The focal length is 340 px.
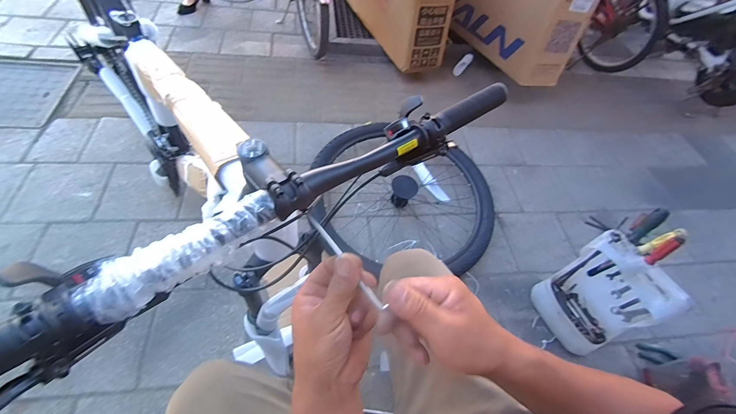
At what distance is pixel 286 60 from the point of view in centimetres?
158.1

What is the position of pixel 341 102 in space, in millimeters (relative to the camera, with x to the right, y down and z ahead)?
(-113, -453, 1451)

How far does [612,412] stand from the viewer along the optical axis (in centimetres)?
32.8

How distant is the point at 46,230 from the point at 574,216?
1.789 metres

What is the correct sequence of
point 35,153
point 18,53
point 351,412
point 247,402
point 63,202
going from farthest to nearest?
point 18,53, point 35,153, point 63,202, point 247,402, point 351,412

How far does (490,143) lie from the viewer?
1470 mm

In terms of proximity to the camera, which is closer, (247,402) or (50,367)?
(50,367)

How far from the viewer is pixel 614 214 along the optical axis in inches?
55.94

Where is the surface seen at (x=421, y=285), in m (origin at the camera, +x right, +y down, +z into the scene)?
(0.050, 0.074, 0.314)

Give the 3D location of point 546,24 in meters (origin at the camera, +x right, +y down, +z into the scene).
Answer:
(0.730, -0.746, 1.374)

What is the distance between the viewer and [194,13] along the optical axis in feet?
5.879

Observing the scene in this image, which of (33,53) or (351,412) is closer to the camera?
(351,412)

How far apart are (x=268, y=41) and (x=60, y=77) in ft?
2.918

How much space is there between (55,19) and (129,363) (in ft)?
5.966

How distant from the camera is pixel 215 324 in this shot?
0.880 metres

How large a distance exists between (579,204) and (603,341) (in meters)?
0.572

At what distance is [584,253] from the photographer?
0.932m

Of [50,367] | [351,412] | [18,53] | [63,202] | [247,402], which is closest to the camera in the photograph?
[50,367]

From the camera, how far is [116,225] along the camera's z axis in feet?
3.279

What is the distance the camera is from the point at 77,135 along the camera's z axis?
120.6 centimetres

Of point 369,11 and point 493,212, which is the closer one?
point 493,212

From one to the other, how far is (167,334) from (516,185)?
127.6cm

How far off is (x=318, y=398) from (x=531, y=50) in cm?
163.3
